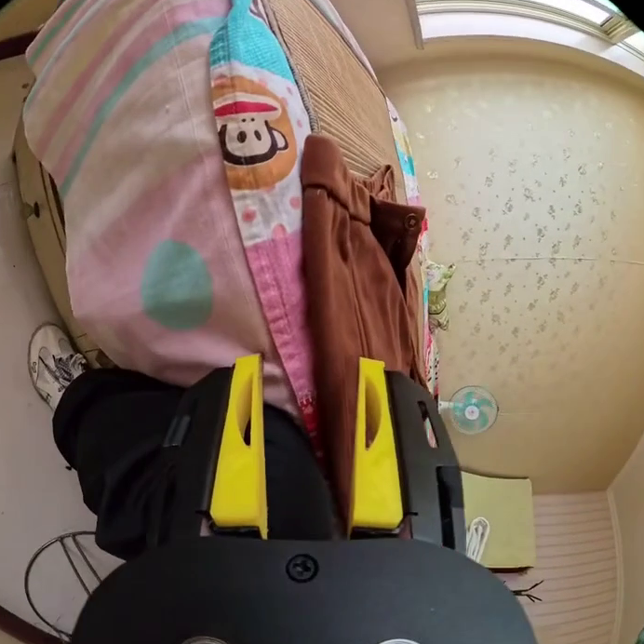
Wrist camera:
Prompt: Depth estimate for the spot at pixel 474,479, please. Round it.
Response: The spot at pixel 474,479 sits about 236 cm away.

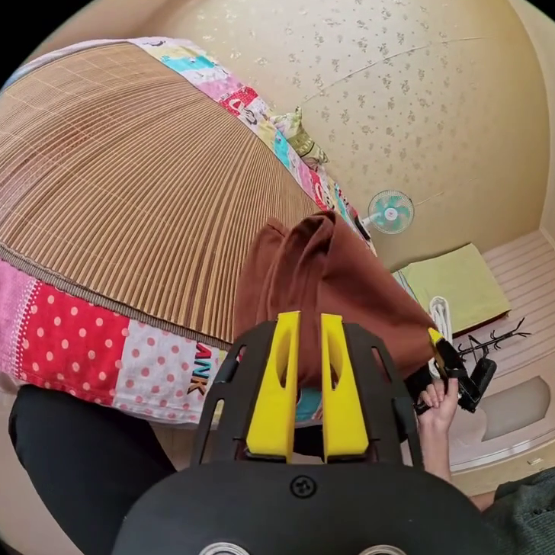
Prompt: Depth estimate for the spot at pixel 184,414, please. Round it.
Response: The spot at pixel 184,414 sits about 24 cm away.

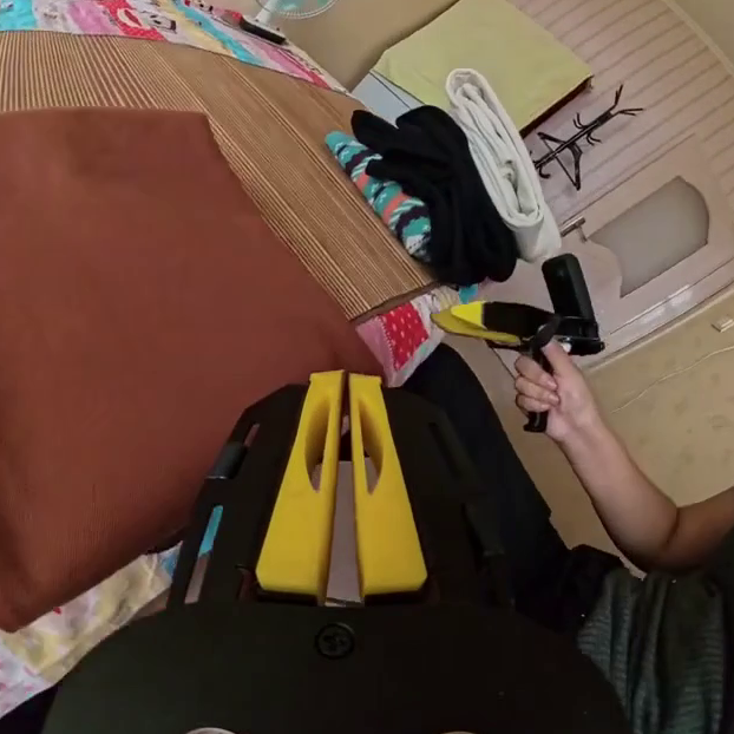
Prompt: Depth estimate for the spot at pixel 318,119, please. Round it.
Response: The spot at pixel 318,119 sits about 78 cm away.

